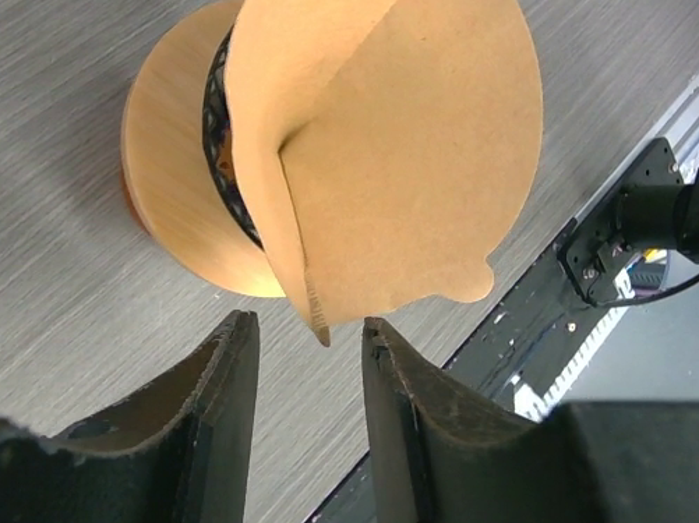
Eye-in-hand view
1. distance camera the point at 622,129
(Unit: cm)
57
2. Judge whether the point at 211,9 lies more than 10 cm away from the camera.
Yes.
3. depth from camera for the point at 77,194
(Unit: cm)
31
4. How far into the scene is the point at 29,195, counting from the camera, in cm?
29
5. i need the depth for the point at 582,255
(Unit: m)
0.53
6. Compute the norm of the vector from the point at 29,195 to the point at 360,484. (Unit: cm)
31
